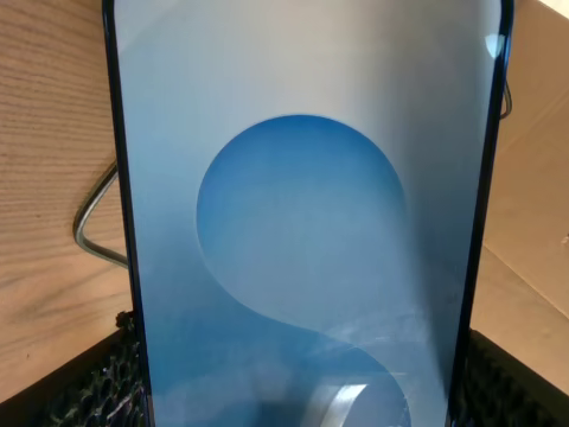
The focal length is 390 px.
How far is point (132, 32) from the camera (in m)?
0.07
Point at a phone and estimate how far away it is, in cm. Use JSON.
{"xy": [306, 108], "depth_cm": 7.3}
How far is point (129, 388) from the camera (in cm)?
8.5
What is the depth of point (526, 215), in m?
0.76
